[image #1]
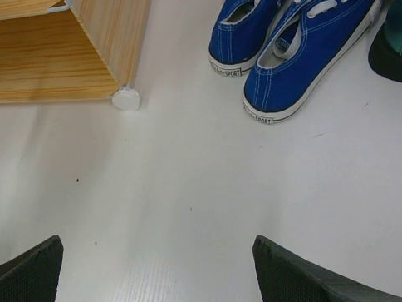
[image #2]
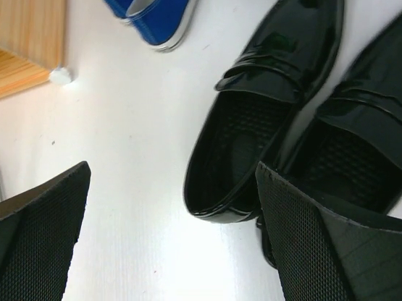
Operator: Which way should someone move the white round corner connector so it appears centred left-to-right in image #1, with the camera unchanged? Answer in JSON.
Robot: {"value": "right"}
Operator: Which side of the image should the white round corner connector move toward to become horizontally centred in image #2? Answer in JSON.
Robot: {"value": "right"}
